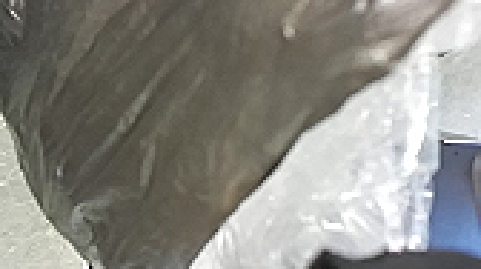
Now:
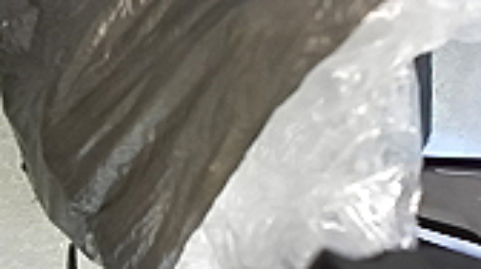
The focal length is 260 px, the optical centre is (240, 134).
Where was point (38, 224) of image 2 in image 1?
out of view
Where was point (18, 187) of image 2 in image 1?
out of view
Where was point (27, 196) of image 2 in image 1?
out of view
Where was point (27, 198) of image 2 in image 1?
out of view
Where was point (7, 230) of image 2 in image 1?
out of view
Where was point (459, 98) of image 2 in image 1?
out of view
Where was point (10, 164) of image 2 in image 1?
out of view
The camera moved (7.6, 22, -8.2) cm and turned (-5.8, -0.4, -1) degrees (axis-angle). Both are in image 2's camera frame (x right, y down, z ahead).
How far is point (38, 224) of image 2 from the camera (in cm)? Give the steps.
In image 1: out of view, so can't triangulate
Depth ~ 63.0 cm
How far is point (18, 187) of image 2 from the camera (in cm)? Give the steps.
In image 1: out of view, so can't triangulate
Depth ~ 60.6 cm
